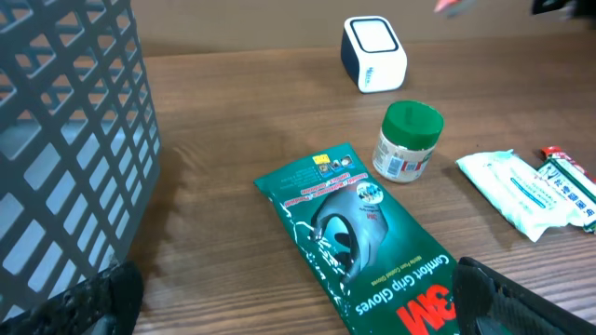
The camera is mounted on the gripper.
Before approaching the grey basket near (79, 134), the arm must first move 14.1 centimetres to the left and 0.7 centimetres up.
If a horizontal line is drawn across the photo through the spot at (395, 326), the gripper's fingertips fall above it.
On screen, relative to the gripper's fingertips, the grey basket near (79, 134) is higher.
